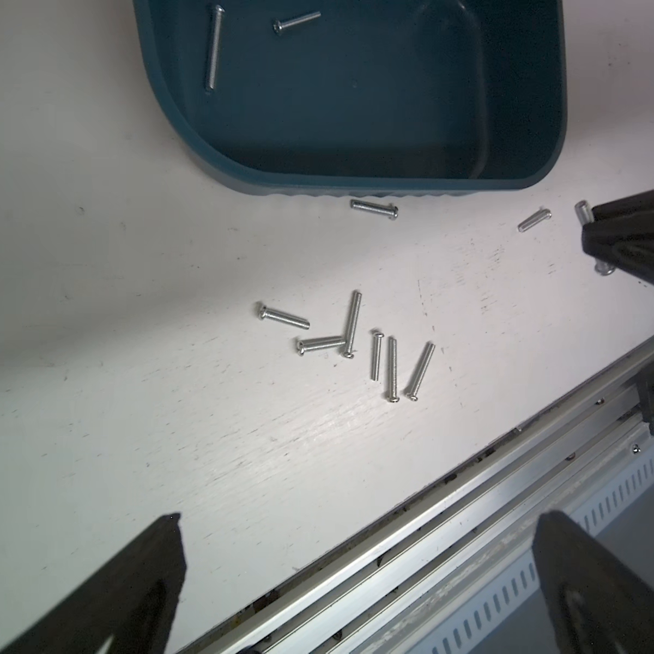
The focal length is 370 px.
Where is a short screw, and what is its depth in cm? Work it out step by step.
Pixel: (376, 344)
Endpoints: (375, 380), (377, 330)
Size in pixels = sqrt((377 - 375)^2 + (380 - 330)^2) = 50 px
Physical size: about 3.4 cm
Depth = focal length * physical size / size in pixels = 370 * 3.4 / 50 = 25.2 cm
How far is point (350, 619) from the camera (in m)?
0.265
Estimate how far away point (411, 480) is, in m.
0.281
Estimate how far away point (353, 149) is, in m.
0.250
